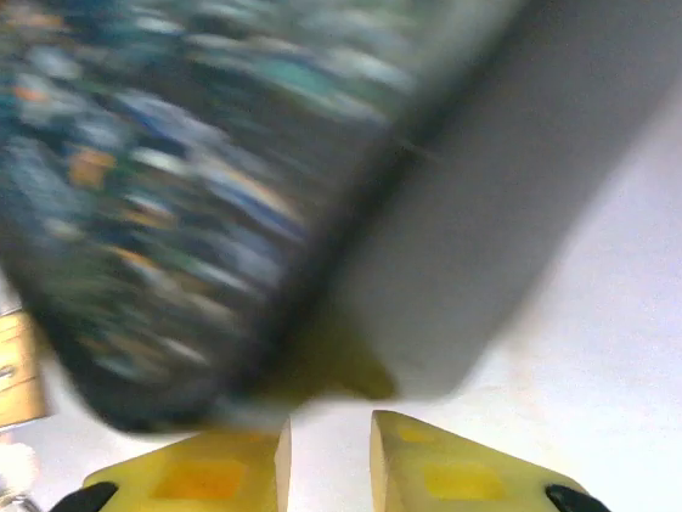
Relative to the camera, pixel column 463, row 401 sits at a depth of 10.7 centimeters.
Judging by eye, pixel column 518, row 404 is 10.2 centimeters from the camera.
Along the camera's viewing axis, pixel column 539, row 293 is 10.6 centimeters out.
